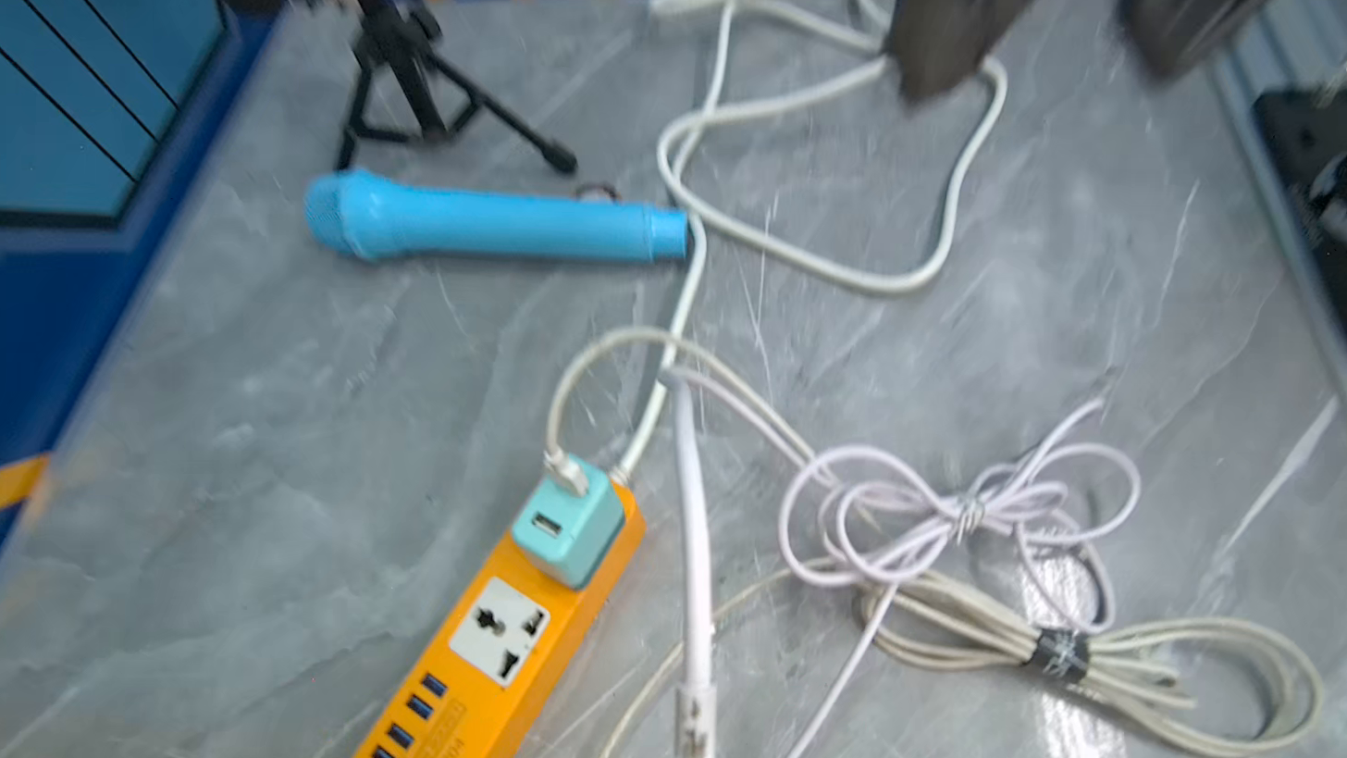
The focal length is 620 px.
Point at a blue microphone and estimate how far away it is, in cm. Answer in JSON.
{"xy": [368, 216], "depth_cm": 37.3}
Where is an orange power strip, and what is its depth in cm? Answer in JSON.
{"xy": [436, 752], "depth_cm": 25.5}
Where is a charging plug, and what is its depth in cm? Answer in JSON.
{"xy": [565, 528], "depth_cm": 24.2}
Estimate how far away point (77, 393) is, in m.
0.40
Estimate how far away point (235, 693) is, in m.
0.30
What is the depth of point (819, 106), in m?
0.44
